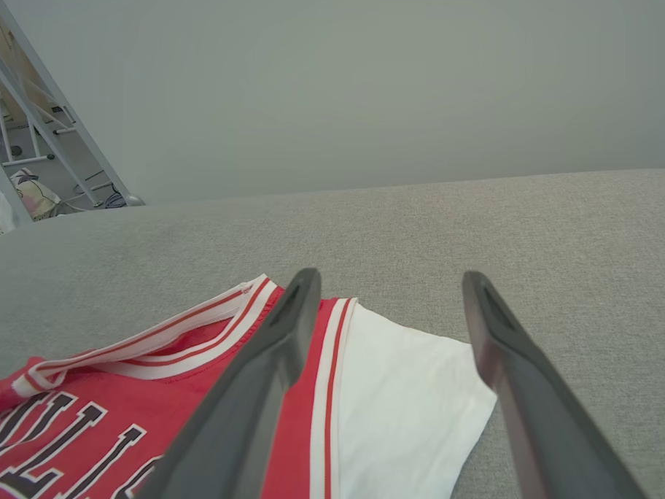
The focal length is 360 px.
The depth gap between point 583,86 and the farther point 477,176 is 6in.
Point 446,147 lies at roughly 24in from the camera.
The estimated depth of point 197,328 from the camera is 12in.
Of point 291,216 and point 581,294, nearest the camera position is point 581,294.
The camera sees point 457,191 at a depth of 17in.
